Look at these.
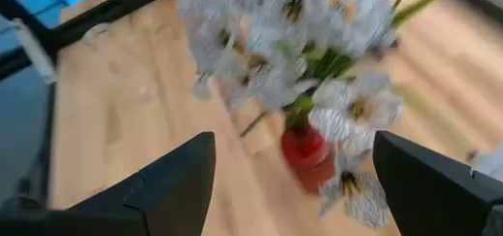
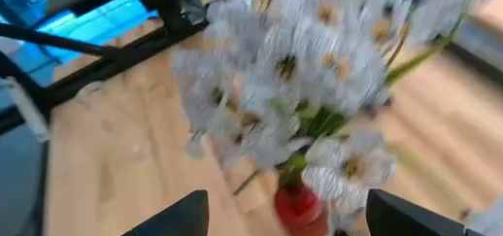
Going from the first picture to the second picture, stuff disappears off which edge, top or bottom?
bottom
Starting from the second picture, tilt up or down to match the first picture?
down
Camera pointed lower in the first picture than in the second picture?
yes
